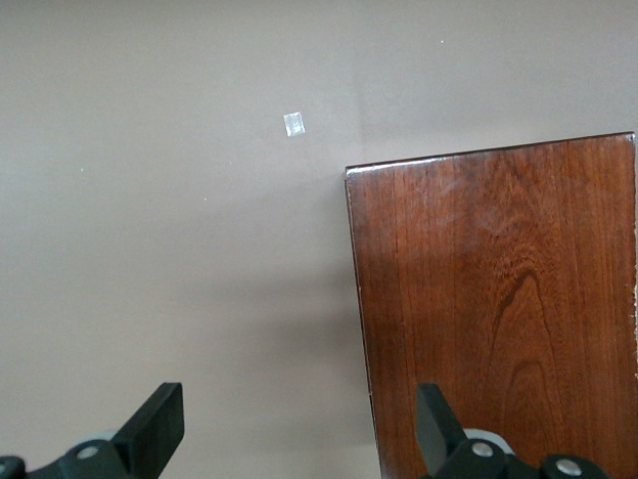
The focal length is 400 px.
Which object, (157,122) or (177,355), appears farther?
(177,355)

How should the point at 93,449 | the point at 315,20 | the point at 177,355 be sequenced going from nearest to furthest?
the point at 93,449, the point at 315,20, the point at 177,355

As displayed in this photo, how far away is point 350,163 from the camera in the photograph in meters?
0.56

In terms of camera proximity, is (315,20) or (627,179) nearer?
(627,179)

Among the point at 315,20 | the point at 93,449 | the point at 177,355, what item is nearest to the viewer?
the point at 93,449

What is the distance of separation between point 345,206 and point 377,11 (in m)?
0.26

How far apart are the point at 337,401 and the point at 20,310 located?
50.4 centimetres

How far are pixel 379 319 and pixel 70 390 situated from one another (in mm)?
537

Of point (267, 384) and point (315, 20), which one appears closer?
point (315, 20)

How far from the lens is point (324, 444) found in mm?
617

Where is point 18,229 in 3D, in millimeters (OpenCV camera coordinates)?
(-443, -14, 588)

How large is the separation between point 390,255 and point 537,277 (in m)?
0.14

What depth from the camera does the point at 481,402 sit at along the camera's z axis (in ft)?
1.25

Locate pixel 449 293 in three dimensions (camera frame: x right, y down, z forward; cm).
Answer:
(12.2, 5.0, 36.6)

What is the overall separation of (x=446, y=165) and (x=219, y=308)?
0.39m

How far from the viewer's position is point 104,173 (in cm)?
57.1

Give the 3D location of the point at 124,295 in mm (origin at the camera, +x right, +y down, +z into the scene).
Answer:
(-292, 84, 596)

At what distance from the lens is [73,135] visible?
56.4cm

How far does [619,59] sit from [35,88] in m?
0.80

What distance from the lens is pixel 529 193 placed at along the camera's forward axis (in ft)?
1.15

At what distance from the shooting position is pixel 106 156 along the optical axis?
22.32 inches

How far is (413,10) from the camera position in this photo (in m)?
0.52

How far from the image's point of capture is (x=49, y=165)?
1.877 ft
